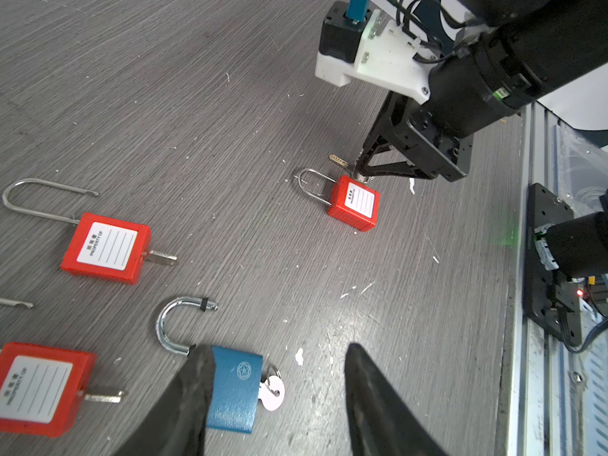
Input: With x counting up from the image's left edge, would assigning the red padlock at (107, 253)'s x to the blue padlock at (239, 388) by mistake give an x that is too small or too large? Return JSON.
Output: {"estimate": "too small"}
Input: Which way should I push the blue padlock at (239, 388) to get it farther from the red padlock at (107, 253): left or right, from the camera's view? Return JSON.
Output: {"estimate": "right"}
